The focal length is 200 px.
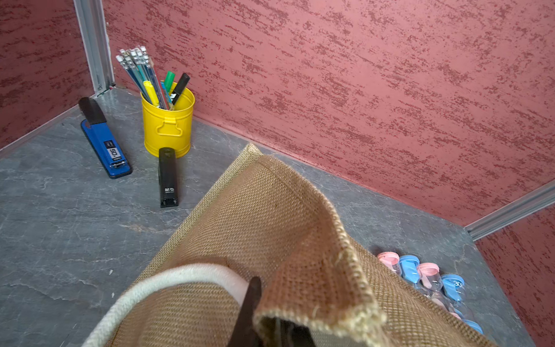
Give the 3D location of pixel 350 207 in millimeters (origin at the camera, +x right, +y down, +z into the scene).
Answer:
(190, 84, 550)

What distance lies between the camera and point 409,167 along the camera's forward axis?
1.953 feet

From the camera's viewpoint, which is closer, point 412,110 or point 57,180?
point 57,180

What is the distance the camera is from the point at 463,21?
1.230 feet

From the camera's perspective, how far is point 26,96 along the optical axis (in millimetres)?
368

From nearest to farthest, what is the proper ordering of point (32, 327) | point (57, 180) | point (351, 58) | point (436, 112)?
point (32, 327)
point (57, 180)
point (351, 58)
point (436, 112)

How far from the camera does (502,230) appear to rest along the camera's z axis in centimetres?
66.9

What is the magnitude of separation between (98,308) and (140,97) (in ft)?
1.466

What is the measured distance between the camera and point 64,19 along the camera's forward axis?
386 millimetres

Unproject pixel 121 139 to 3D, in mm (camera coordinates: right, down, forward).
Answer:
(-322, -65, 411)

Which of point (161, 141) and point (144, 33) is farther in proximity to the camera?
point (144, 33)

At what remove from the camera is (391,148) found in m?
0.562

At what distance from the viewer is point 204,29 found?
0.427 metres

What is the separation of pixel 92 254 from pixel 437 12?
0.663 m

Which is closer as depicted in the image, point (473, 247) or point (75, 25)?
point (75, 25)

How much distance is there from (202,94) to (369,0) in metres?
0.401

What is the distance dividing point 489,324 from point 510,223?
0.331 m

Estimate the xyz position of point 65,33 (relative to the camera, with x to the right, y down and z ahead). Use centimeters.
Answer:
(-43.3, -26.8, 39.8)

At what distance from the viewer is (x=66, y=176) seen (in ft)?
1.080

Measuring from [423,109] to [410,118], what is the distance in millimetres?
30

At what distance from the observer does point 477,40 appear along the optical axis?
39.1 cm

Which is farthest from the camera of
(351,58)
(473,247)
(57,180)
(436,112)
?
(473,247)

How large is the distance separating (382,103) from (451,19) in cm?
16.5
